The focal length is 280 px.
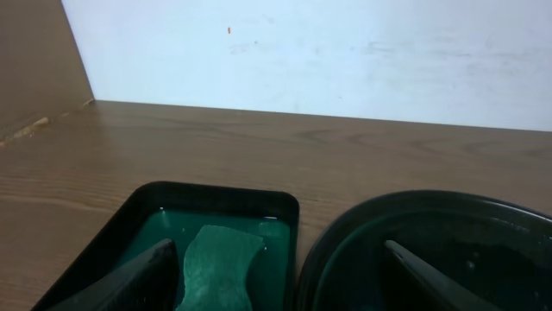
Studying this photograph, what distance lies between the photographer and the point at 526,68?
0.503m

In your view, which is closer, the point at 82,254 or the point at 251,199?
the point at 82,254

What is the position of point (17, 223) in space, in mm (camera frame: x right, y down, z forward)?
(-311, 80, 331)

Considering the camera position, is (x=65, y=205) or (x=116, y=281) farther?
(x=65, y=205)

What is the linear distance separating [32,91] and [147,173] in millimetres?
337

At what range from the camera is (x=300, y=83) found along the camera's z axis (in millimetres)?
576

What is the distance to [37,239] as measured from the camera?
0.309 m

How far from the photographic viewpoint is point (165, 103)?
651 mm

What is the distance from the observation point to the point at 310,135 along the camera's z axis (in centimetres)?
52.9

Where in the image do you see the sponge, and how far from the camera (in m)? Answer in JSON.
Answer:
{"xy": [220, 268], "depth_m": 0.251}

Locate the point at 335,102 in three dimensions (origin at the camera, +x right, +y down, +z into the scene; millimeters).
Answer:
(119, -112, 587)

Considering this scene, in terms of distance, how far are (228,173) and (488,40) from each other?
504 mm

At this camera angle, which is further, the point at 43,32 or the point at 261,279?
the point at 43,32

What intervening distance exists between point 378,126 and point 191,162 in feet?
1.205

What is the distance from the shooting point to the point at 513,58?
19.57 inches

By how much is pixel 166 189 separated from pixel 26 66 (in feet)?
1.438

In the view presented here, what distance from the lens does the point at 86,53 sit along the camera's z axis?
2.015 ft

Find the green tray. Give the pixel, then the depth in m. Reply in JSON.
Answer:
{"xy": [216, 192], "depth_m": 0.337}

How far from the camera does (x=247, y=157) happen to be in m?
0.461
